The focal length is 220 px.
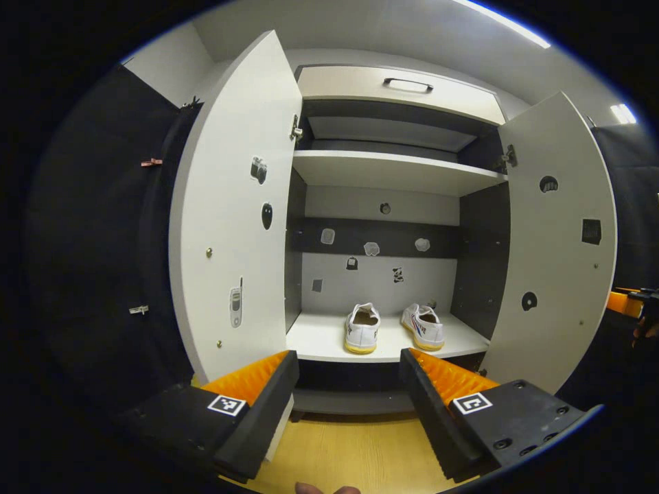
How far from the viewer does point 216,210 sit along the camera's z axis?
0.575 feet

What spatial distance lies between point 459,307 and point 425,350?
0.261 metres

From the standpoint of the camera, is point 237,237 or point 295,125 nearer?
point 237,237

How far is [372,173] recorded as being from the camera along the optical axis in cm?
50.0

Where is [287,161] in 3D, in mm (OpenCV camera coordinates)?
(-76, -168, 351)

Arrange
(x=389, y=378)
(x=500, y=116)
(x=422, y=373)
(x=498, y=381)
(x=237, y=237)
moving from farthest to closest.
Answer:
(x=389, y=378), (x=500, y=116), (x=498, y=381), (x=237, y=237), (x=422, y=373)

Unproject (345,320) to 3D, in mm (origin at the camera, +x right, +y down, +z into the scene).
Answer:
(44, 241, 605)

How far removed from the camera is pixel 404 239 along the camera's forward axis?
2.089ft

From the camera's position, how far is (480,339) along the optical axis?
0.391 metres

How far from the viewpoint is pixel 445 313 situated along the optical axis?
0.615 metres

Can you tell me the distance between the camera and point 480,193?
0.479 meters

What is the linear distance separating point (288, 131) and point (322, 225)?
1.187 feet

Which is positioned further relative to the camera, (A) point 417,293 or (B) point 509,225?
(A) point 417,293

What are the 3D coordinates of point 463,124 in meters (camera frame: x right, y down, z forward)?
(0.324, -0.351, 0.388)

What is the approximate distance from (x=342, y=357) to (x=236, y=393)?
356 millimetres

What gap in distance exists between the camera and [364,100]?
37.0 centimetres

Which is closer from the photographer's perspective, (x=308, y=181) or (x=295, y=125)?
(x=295, y=125)

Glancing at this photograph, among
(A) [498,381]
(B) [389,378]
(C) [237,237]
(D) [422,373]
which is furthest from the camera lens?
(B) [389,378]

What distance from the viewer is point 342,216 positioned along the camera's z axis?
2.127 feet

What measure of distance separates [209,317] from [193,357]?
46 millimetres

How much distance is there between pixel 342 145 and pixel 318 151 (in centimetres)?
26.5

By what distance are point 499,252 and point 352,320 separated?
15.19 inches

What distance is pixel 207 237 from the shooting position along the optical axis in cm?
16.6
